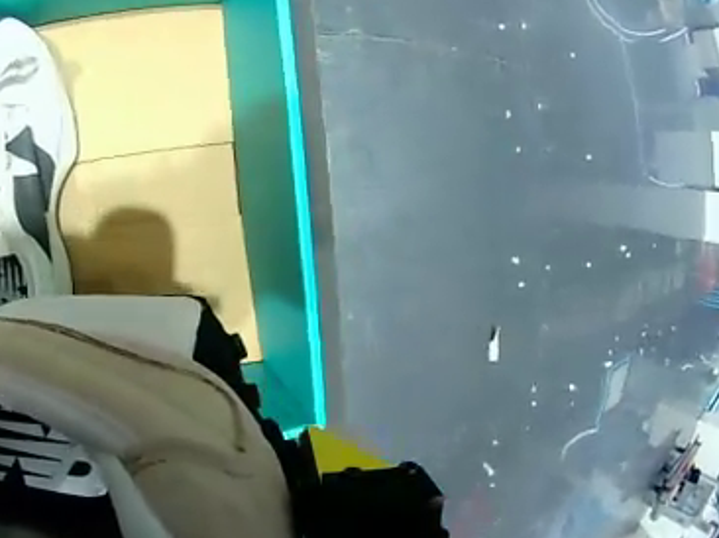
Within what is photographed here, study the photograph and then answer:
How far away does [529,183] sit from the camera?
539 millimetres

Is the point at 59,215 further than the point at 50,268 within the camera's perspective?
Yes

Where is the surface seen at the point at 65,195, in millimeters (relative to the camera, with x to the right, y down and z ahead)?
(-249, -67, 290)

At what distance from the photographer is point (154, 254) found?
13.17 inches

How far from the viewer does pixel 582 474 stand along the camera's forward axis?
79.6 centimetres

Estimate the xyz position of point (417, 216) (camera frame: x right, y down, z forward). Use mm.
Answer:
(65, -57, 459)

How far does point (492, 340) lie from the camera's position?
0.546 m

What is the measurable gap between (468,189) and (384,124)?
0.134m

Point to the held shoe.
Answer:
(30, 419)

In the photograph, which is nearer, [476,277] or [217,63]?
[217,63]

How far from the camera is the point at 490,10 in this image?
1.569ft

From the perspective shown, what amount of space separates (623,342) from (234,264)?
0.806 meters

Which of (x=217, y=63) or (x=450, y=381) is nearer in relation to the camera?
(x=217, y=63)

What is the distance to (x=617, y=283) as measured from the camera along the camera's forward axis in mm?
701

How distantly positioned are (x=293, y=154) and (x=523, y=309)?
0.442m

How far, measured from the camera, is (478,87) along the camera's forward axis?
18.87 inches

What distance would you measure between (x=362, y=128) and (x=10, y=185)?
1.075 ft

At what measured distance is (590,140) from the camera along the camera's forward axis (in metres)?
0.605
